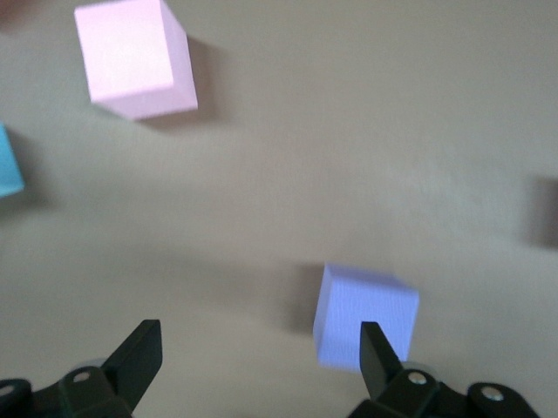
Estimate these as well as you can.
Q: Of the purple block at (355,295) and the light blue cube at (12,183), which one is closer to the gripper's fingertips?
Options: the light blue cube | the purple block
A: the purple block
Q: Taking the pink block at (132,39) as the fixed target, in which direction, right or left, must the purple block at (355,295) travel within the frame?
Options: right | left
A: left
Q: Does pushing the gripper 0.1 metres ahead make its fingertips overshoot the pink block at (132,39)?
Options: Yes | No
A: Yes
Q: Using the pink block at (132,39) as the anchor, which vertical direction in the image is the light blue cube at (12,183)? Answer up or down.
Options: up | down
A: down
